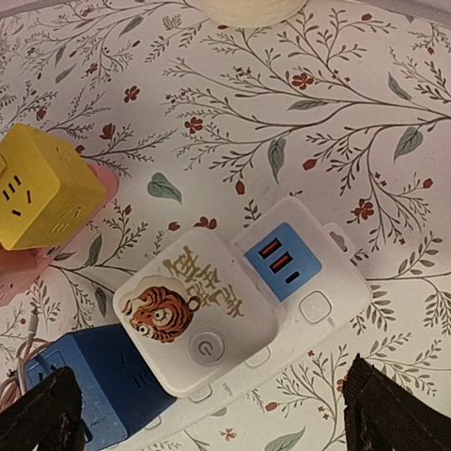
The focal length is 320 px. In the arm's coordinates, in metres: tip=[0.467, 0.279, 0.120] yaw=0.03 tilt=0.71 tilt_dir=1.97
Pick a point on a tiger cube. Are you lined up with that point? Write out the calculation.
Tiger cube: at (188, 315)
Where the gripper would land, going straight down: (228, 371)
Offset right in the picture ~ -0.015 m
Offset up in the picture ~ 0.022 m
Picture right, in the arm's axes = (cos(yaw), sin(yaw)) = (cos(0.03), sin(0.03)) = (1.000, 0.030)
Picture up, in the arm's axes = (-sin(yaw), cos(yaw)) = (-0.030, 1.000)
Move = offset right * picture right + offset up * picture up = -0.015 * (1.000, 0.030) + 0.022 * (-0.030, 1.000) = (-0.016, 0.022) m
New position = tip + move = (0.467, 0.279) + (-0.016, 0.022) = (0.451, 0.301) m
Length of the move = sqrt((-0.016)**2 + 0.022**2) = 0.027 m
Lined up (within 0.02 m)? 0.027 >= 0.02, so no
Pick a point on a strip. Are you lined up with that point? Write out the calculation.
Strip: at (327, 284)
Where the gripper would land, going straight down: (228, 371)
Offset right in the picture ~ 0.041 m
Offset up in the picture ~ 0.033 m
Picture right, in the arm's axes = (cos(yaw), sin(yaw)) = (cos(0.03), sin(0.03)) = (1.000, 0.030)
Picture up, in the arm's axes = (-sin(yaw), cos(yaw)) = (-0.030, 1.000)
Move = offset right * picture right + offset up * picture up = 0.041 * (1.000, 0.030) + 0.033 * (-0.030, 1.000) = (0.040, 0.034) m
New position = tip + move = (0.467, 0.279) + (0.040, 0.034) = (0.507, 0.313) m
Length of the move = sqrt(0.040**2 + 0.034**2) = 0.052 m
Lined up (within 0.02 m)? 0.052 >= 0.02, so no
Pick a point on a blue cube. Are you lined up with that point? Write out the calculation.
Blue cube: at (89, 376)
Where the gripper would land, going straight down: (228, 371)
Offset right in the picture ~ -0.066 m
Offset up in the picture ~ -0.009 m
Picture right, in the arm's axes = (cos(yaw), sin(yaw)) = (cos(0.03), sin(0.03)) = (1.000, 0.030)
Picture up, in the arm's axes = (-sin(yaw), cos(yaw)) = (-0.030, 1.000)
Move = offset right * picture right + offset up * picture up = -0.066 * (1.000, 0.030) + (-0.009) * (-0.030, 1.000) = (-0.066, -0.011) m
New position = tip + move = (0.467, 0.279) + (-0.066, -0.011) = (0.401, 0.268) m
Length of the move = sqrt((-0.066)**2 + (-0.011)**2) = 0.067 m
Lined up (within 0.02 m)? 0.067 >= 0.02, so no
